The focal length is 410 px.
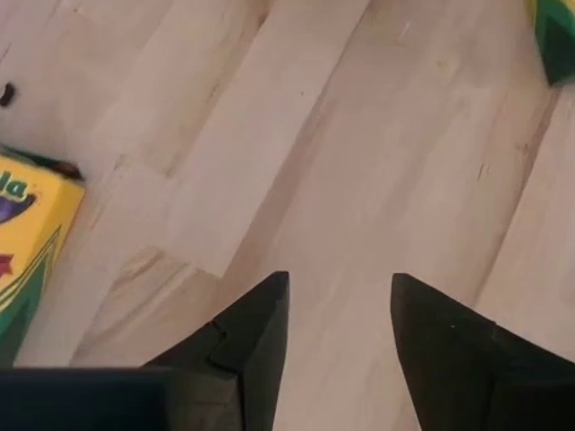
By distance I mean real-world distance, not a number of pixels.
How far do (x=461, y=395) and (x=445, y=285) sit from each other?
175 mm

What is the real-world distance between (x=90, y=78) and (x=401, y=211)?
0.18 m

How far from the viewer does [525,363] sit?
58mm

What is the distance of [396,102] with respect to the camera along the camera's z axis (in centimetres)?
23.6

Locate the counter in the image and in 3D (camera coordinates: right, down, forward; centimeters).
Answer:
(326, 178), at (2.2, -2.0, 22.5)

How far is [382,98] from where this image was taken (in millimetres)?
235

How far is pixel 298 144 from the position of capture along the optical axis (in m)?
0.23

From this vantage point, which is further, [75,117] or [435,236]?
[435,236]

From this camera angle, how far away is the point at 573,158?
0.822 ft

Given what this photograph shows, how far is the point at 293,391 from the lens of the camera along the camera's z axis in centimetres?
21.2

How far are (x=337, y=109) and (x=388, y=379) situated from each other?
153 mm

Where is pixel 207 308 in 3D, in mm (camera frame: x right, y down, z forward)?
(-40, 48, 210)

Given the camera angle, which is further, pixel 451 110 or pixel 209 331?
pixel 451 110

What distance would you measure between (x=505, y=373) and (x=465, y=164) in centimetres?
20.5

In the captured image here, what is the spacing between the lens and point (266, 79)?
0.740 feet

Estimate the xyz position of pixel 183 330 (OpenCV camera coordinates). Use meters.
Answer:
(-0.052, 0.058, 0.207)

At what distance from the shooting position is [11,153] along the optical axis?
0.602ft

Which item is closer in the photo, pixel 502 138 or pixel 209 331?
pixel 209 331
